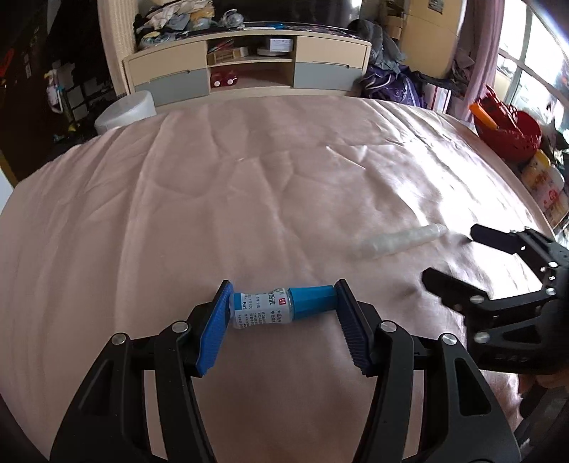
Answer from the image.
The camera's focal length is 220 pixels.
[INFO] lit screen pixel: Not in frame
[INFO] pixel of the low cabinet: (x=249, y=68)
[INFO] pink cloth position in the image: (x=249, y=185)
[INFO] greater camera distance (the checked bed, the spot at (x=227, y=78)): Not found
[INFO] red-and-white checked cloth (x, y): Can't see any red-and-white checked cloth
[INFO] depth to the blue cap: 4.2 inches
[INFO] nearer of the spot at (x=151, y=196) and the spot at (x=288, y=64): The spot at (x=151, y=196)
